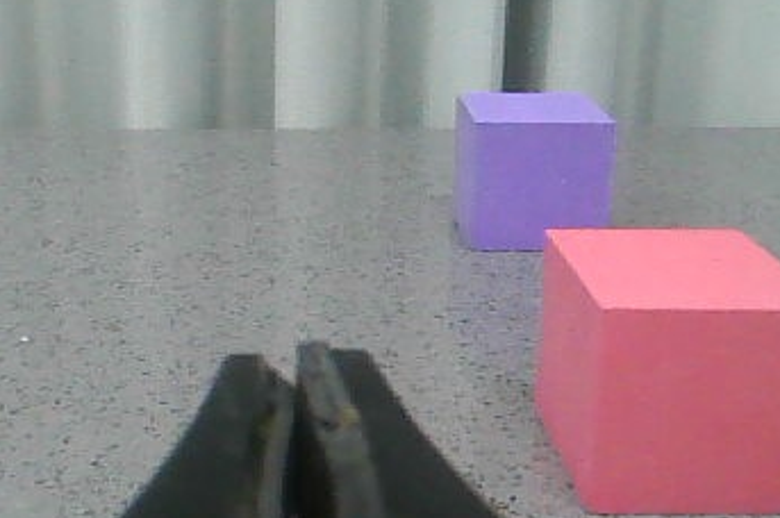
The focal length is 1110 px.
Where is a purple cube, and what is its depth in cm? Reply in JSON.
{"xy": [533, 153], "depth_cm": 48.2}
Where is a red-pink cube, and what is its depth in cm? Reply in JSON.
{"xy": [685, 346], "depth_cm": 28.8}
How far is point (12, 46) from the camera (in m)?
0.721
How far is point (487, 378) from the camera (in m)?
0.378
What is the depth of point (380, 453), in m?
0.091
